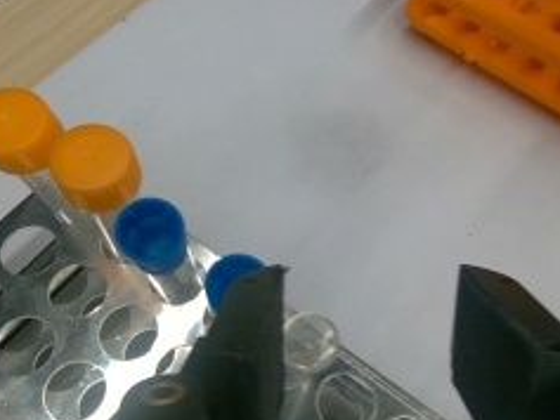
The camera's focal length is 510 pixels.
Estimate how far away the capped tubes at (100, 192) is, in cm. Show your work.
Physical size ≈ 1.9 cm
Endpoints: (74, 206), (141, 171)
Size in the image = sqrt((141 - 74)^2 + (206 - 171)^2) = 76 px
Depth = focal length * physical size / size in the image = 510 * 1.9 / 76 = 12.8 cm
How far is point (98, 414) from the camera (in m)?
0.157
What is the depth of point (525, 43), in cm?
27.4
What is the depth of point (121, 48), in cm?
30.2
